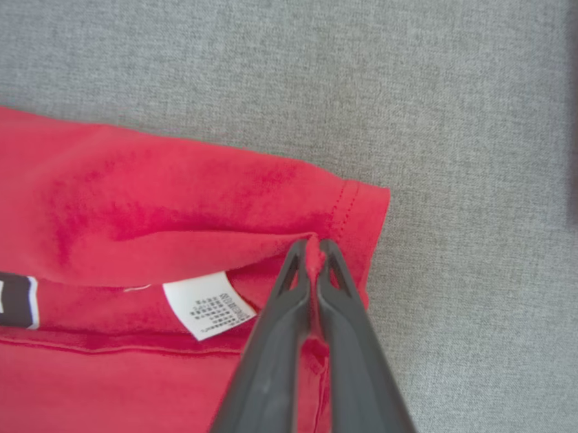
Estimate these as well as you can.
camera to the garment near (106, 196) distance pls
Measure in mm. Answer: About 118 mm from the camera.
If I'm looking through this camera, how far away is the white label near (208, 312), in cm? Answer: Approximately 12.4 cm.
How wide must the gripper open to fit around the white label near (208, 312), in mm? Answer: About 26 mm across.
